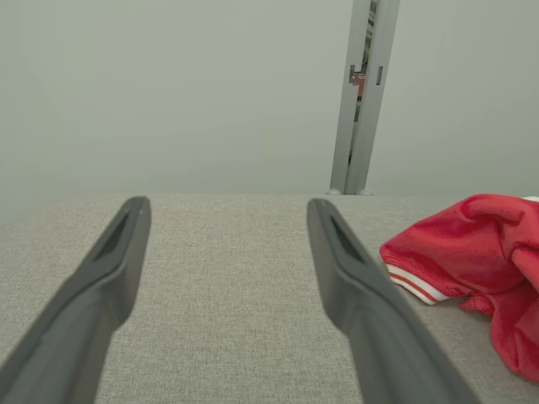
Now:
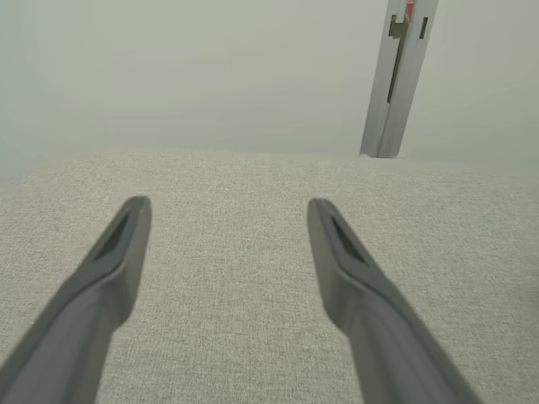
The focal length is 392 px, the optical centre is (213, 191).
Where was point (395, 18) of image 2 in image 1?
[354, 67]
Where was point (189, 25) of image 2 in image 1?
[166, 76]
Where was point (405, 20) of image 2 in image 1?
[362, 69]
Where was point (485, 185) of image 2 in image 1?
hidden
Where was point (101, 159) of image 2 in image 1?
[89, 205]
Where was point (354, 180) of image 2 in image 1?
hidden
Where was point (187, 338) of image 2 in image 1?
[182, 369]
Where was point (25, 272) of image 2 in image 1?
[28, 316]
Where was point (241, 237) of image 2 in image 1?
[225, 274]
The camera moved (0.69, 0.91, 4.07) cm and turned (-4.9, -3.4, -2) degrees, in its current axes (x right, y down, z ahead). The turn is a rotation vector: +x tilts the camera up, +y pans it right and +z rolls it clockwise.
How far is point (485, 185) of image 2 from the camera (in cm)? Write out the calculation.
Same point in image 1: hidden, so can't triangulate
Depth by eye ≈ 41.2 cm
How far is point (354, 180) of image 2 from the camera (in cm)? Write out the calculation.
Same point in image 1: hidden, so can't triangulate
Depth by eye ≈ 41.5 cm
